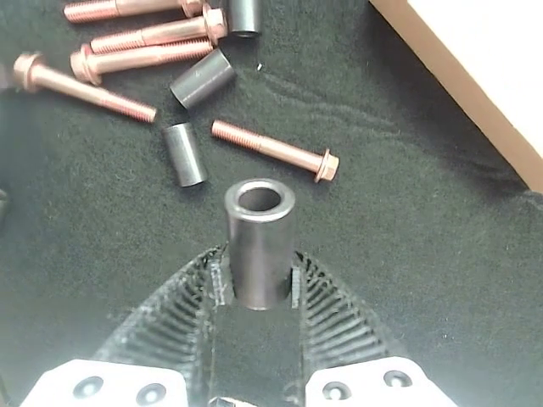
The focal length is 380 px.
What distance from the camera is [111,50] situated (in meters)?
0.219

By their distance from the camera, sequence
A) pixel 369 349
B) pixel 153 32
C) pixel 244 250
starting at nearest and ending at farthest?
1. pixel 369 349
2. pixel 244 250
3. pixel 153 32

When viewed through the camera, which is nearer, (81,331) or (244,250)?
(244,250)

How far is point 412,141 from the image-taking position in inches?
9.28

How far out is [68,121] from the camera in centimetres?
23.4

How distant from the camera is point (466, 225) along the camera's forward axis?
0.245 m

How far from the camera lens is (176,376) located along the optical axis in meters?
0.075

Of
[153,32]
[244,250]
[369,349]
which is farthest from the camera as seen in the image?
[153,32]

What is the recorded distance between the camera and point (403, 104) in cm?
23.2

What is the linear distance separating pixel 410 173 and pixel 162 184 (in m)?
0.154

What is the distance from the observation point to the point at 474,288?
25.2cm

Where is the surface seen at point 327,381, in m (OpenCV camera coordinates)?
(0.011, 0.036, 0.076)

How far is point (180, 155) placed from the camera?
0.222 m

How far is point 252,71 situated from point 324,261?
0.127m

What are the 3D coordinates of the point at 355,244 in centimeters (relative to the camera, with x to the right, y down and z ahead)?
(5.6, 3.0, 24.7)

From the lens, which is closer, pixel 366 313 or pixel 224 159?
pixel 366 313

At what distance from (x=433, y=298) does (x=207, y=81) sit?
197 millimetres

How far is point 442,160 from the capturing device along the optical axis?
238 millimetres

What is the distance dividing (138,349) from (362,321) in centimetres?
5.3

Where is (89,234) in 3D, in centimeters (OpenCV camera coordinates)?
(-11.4, 2.4, 24.6)

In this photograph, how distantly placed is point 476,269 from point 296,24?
0.190m

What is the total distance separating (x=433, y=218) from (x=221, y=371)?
17.2 centimetres

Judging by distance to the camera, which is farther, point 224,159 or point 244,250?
point 224,159
